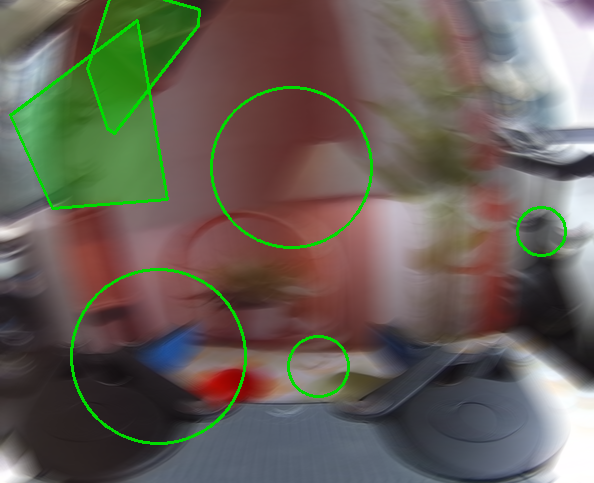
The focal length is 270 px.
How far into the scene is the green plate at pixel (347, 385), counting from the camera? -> Approximately 44.5 cm.
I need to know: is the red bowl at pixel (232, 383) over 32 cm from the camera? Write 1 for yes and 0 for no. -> 1
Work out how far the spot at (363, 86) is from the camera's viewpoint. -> Approximately 51.7 cm.
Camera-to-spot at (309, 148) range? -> Approximately 56.0 cm.
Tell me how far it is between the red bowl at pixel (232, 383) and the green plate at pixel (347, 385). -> Approximately 20.8 cm.
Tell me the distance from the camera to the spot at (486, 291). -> Approximately 59.7 cm.
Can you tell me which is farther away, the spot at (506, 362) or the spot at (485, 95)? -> The spot at (485, 95).
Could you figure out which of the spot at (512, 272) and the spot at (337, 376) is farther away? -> The spot at (512, 272).
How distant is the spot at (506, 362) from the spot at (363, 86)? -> Approximately 62.8 cm.
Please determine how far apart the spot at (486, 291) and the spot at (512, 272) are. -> Approximately 23.5 cm.
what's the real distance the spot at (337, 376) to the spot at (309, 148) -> Approximately 46.0 cm.
